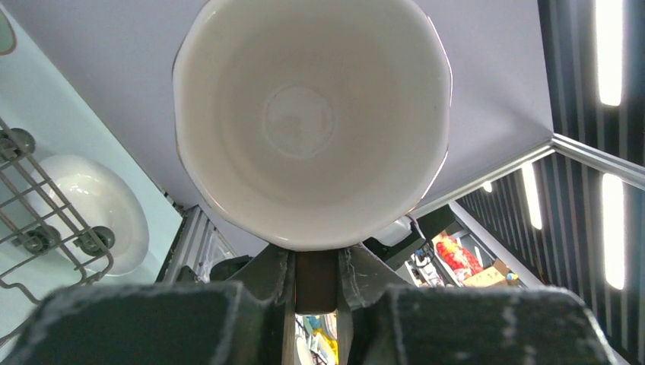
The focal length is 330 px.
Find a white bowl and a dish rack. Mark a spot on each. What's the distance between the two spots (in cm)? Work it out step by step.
White bowl: at (312, 77), depth ≈ 11.5 cm
Dish rack: at (34, 237), depth ≈ 34.0 cm
Gap in the image plane ≈ 31.5 cm
Depth gap = 34.0 - 11.5 = 22.5 cm
Total distance = √(gap in the image plane² + depth gap²) = √(31.5² + 22.5²) = 38.7 cm
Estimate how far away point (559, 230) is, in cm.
259.0
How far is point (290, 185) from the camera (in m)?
0.114
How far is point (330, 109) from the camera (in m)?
0.120
